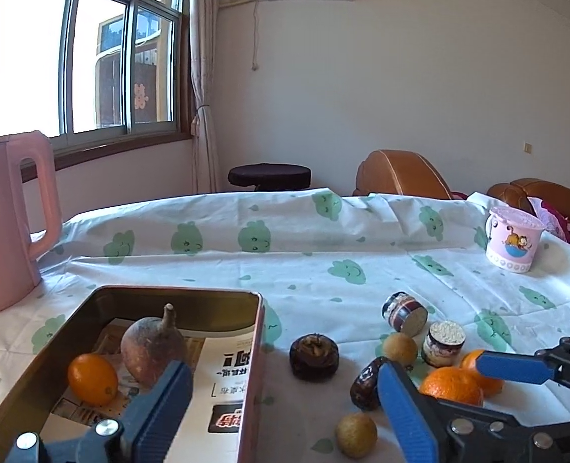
Report the depth value at point (501,97). Use a full sentence.
The camera sees point (501,97) at a depth of 6.6 ft.
Report the depth value at point (234,85). Use a full sentence.
The camera sees point (234,85) at a depth of 7.8 ft.
Report the depth value at point (217,272). Use a full sentence.
The camera sees point (217,272) at a depth of 1.1 ft.
Report the depth value at point (392,369). Use a full sentence.
The camera sees point (392,369) at a depth of 0.3 ft.
Report the depth value at point (251,97). Use a full sentence.
The camera sees point (251,97) at a depth of 7.9 ft.
Report the depth value at point (525,151). Use a full sentence.
The camera sees point (525,151) at a depth of 6.9 ft.
